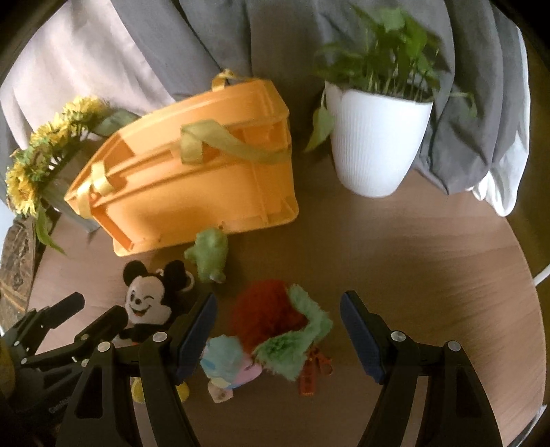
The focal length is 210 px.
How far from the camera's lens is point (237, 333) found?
15.3 centimetres

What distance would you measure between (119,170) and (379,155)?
0.281 m

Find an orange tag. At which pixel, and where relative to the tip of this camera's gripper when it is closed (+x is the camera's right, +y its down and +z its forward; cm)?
(308, 378), offset (2.7, 9.2, 3.1)

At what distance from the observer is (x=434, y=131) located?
26.4 cm

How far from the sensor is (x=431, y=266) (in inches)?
8.10

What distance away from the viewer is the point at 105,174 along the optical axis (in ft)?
0.503

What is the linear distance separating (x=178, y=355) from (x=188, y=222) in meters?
0.211

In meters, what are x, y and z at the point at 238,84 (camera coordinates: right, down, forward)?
(-0.060, -0.230, 0.256)

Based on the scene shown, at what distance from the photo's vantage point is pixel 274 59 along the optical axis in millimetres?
231

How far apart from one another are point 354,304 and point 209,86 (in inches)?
14.95

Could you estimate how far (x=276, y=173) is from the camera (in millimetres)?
214

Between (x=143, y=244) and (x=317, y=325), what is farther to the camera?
(x=143, y=244)

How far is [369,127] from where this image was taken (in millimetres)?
188

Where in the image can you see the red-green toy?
[275,320]

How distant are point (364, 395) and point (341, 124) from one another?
0.282 meters

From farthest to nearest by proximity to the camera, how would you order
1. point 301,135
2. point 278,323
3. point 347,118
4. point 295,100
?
point 301,135, point 295,100, point 347,118, point 278,323

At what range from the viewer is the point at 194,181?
19.7 centimetres

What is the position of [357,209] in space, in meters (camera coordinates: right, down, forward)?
(0.107, -0.037, 0.270)

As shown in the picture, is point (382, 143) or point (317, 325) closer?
point (317, 325)
